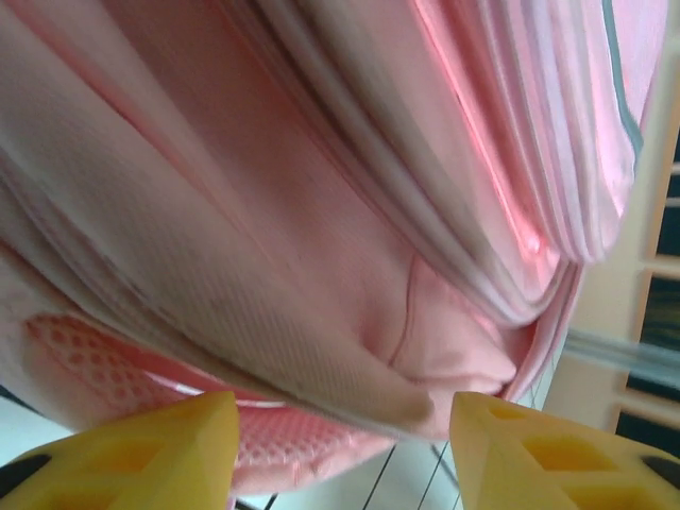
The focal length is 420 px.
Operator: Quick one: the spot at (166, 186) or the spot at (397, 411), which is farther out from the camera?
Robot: The farther one is the spot at (397, 411).
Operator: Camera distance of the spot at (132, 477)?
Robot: I'd estimate 0.060 m.
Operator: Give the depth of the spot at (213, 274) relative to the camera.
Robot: Looks like 0.070 m.
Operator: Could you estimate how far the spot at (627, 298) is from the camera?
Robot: Close to 0.712 m.
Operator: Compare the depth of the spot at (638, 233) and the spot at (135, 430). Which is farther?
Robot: That's the spot at (638, 233).
